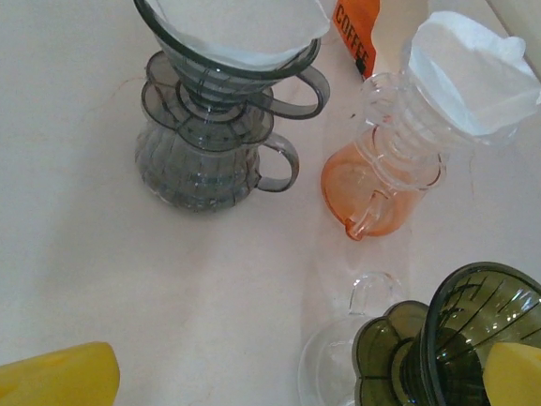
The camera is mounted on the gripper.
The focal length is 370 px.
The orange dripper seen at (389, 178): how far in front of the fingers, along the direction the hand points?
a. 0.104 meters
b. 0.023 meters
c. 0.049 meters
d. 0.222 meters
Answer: d
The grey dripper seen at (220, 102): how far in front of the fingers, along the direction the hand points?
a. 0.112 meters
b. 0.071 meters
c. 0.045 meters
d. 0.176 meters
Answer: d
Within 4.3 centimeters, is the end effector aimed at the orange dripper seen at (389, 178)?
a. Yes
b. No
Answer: b
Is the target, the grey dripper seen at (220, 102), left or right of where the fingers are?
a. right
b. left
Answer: b
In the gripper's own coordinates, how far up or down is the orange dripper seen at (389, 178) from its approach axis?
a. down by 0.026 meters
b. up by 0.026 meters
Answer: a
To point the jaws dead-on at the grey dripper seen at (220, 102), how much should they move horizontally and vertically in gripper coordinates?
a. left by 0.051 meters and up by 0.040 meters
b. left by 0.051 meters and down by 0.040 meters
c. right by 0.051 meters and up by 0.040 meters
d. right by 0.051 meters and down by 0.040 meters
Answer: a
